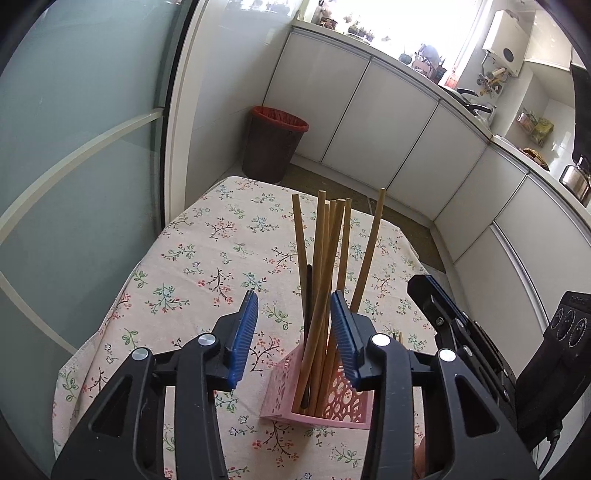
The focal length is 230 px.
### Depth of point (344, 64) from the viewer? Answer in a sentence.
That's 80.6 cm.

### Estimate, in the real 3D scene, the distance from point (451, 196) to point (365, 247). Answer in a sentence.
The distance is about 106.6 cm.

### How far does point (391, 147) sit from point (391, 232)? Tell me briefly.
Roughly 72.3 cm.

### does point (451, 196) sit further than 220 cm away from the lens
Yes or no?
no

### Looking at this photo, what's the depth of point (391, 147)? Tell me briefly.
Around 104.0 cm.

### Is the distance from the camera to point (201, 265) greater than the distance to point (391, 232)? Yes or no?
no

### From where this photo was taken, how far away is point (365, 247)? Answer in a sentence.
Point (365, 247) sits about 47.2 cm away.

